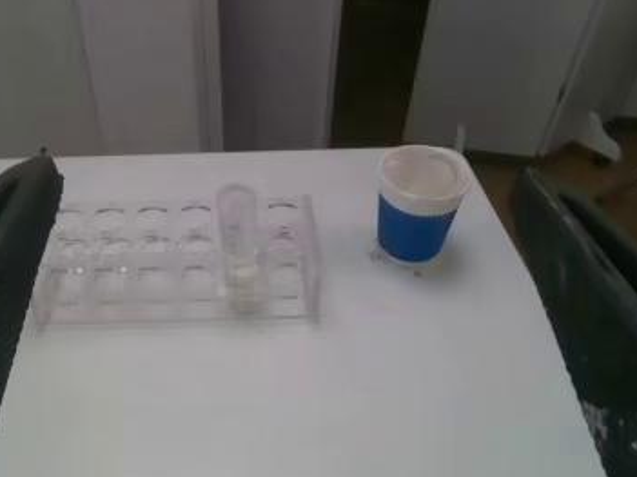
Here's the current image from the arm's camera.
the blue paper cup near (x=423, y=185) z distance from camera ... 51 cm
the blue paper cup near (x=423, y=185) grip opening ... 6 cm
